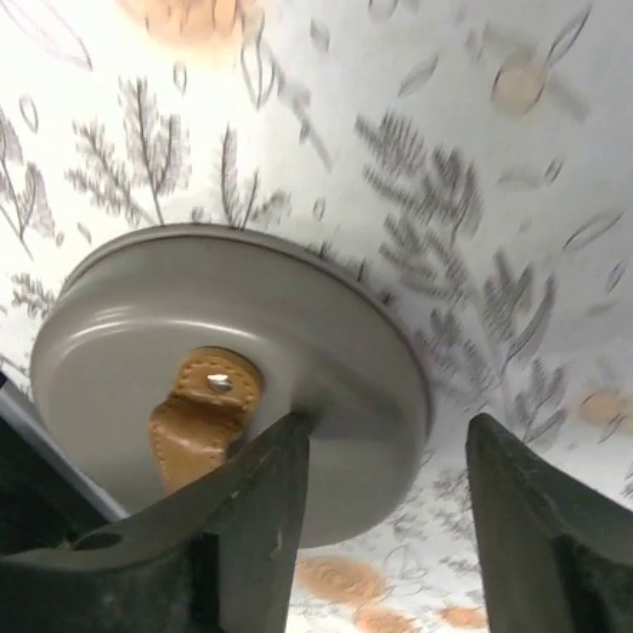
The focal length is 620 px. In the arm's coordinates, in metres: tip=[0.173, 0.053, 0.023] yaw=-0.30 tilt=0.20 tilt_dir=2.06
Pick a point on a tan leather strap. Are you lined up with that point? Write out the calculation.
Tan leather strap: at (199, 416)
Where the gripper would land: (389, 412)
Offset right in the picture ≈ -0.043 m
Offset up in the picture ≈ 0.004 m
Picture right, in the arm's axes = (cos(yaw), sin(yaw)) = (cos(-0.30), sin(-0.30)) = (0.955, -0.296)
Picture up, in the arm's axes = (-sin(yaw), cos(yaw)) = (0.296, 0.955)
Move = offset right * picture right + offset up * picture up = -0.043 * (0.955, -0.296) + 0.004 * (0.296, 0.955) = (-0.040, 0.017) m
Goal = tip + move = (0.173, 0.053) + (-0.040, 0.017) = (0.133, 0.070) m
Length of the move = sqrt((-0.040)^2 + 0.017^2) = 0.043 m
Lined up (within 0.02 m)? 0.043 >= 0.02, so no
